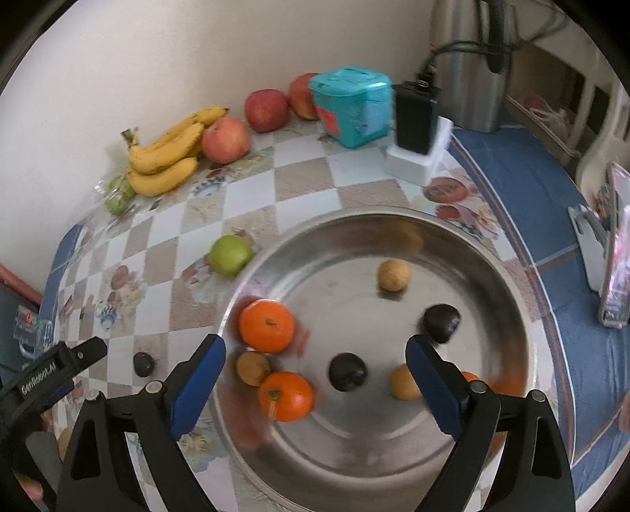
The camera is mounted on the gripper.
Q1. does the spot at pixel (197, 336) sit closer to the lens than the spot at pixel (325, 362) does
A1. No.

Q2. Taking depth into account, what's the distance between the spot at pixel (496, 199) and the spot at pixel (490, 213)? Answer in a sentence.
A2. The spot at pixel (496, 199) and the spot at pixel (490, 213) are 2.5 cm apart.

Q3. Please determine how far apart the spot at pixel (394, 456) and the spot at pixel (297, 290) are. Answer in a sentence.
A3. Taking depth into account, the spot at pixel (394, 456) and the spot at pixel (297, 290) are 15.2 cm apart.

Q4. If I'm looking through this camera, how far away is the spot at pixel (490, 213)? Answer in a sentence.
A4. The spot at pixel (490, 213) sits 18.8 cm from the camera.

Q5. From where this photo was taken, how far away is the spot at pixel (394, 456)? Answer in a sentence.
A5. The estimated depth of the spot at pixel (394, 456) from the camera is 12.7 cm.

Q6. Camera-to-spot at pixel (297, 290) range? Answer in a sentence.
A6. The spot at pixel (297, 290) has a depth from the camera of 19.7 cm.

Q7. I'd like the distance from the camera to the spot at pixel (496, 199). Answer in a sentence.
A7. The depth at the spot at pixel (496, 199) is 19.3 cm.

